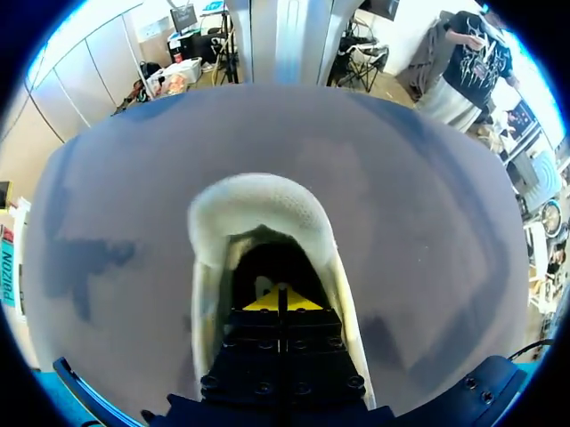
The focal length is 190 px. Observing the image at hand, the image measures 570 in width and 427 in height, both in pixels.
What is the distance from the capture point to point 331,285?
0.242 feet

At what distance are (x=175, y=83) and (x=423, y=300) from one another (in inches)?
86.00

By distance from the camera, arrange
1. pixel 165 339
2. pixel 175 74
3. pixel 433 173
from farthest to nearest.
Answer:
pixel 175 74 > pixel 433 173 > pixel 165 339

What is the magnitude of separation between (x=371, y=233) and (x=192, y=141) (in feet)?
0.764

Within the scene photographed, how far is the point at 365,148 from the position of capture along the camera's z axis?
8.35 inches

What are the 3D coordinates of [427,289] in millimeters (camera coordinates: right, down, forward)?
(160, 79, 152)

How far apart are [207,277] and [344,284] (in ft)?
0.186

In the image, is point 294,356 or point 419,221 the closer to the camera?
point 294,356

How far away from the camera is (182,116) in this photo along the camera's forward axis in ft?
0.730

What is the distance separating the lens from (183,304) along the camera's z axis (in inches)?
5.55

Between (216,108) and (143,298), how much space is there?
0.858 feet

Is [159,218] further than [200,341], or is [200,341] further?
[159,218]

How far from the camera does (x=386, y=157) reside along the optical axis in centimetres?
21.0

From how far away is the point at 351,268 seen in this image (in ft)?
0.525

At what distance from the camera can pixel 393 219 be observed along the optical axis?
17.9 centimetres

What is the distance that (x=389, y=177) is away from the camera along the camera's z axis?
0.199 metres

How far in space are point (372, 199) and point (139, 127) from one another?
1.189 ft

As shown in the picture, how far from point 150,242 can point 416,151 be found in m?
0.367

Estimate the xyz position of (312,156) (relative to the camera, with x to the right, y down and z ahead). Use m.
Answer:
(0.032, -0.069, 0.201)

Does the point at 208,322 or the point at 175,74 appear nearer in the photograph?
the point at 208,322

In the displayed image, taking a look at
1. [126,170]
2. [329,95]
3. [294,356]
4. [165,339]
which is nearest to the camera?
[294,356]

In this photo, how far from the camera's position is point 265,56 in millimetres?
415

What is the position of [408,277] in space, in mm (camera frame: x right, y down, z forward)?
(129, 61, 158)
